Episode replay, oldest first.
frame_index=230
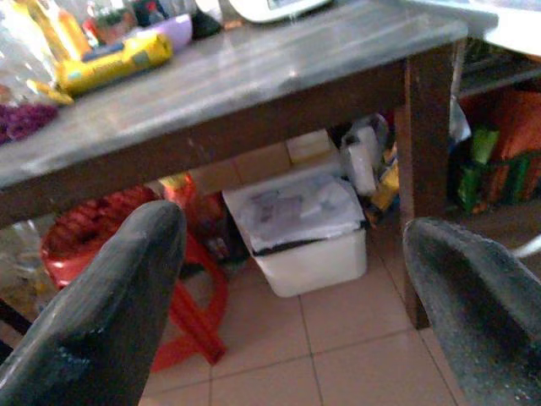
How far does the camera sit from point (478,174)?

94.4 cm

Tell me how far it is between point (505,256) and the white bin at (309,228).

82.9 cm

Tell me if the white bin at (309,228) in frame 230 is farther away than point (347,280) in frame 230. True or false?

false

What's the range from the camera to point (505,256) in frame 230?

7.0 cm

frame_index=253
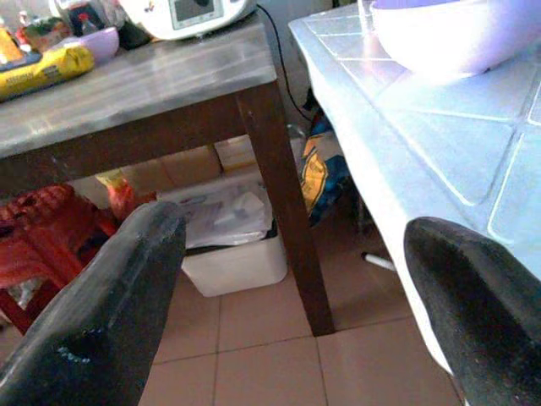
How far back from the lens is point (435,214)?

16.3 cm

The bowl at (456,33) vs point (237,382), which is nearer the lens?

the bowl at (456,33)

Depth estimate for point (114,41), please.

90.0 cm

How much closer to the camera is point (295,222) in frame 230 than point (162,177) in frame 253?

18.6 cm

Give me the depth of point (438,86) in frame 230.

46.7 cm

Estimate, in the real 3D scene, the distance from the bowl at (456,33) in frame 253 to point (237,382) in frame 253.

89.3 cm

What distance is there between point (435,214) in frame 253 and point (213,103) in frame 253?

40.1 cm

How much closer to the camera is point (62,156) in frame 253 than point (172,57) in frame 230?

25.3 cm

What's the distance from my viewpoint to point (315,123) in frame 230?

49.8 cm

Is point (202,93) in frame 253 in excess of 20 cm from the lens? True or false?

true

